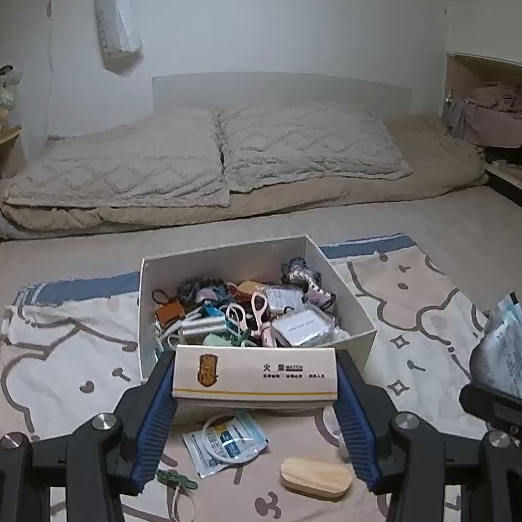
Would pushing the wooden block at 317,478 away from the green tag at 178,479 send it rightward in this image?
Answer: yes
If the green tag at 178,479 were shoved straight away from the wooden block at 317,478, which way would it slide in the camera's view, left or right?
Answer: left
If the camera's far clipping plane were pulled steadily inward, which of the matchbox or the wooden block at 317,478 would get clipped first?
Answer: the wooden block
